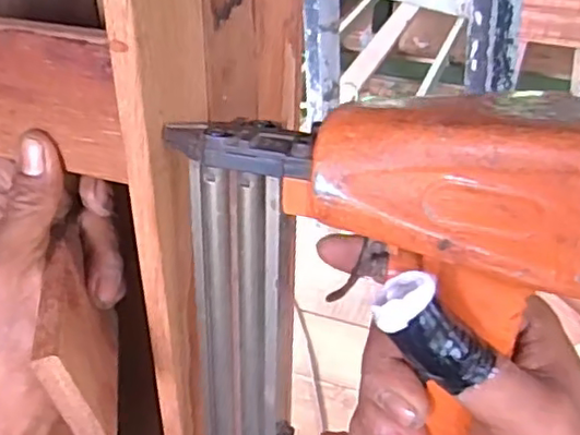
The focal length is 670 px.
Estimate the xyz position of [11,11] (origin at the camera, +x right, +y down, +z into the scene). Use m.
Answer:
(-0.137, -0.101, 0.327)

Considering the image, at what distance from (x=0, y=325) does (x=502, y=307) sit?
209 mm

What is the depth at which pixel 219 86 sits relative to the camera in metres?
0.333

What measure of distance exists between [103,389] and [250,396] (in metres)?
0.071

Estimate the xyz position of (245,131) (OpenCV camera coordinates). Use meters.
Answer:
(-0.018, -0.033, 0.264)

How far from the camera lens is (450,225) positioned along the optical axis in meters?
0.225

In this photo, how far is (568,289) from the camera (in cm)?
21.9

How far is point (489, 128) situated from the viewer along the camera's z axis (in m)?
0.213

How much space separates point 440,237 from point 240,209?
84 mm

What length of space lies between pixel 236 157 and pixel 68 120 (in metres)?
0.086

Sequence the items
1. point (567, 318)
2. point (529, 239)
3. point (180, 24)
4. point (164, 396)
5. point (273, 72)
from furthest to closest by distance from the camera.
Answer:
point (567, 318)
point (273, 72)
point (164, 396)
point (180, 24)
point (529, 239)

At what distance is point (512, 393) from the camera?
0.238 meters

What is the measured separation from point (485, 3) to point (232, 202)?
0.776 meters

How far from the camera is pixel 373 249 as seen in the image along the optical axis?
0.261 m

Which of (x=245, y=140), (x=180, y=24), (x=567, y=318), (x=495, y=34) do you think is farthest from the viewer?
(x=567, y=318)

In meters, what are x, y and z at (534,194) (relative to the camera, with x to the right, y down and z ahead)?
(0.073, -0.007, 0.211)

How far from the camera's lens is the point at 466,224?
8.78 inches

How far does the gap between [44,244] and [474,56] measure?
2.704ft

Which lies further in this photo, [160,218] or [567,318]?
[567,318]

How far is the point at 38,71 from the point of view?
282 millimetres

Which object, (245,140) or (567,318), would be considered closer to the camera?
(245,140)

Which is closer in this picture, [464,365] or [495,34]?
[464,365]

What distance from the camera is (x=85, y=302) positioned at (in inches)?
11.77
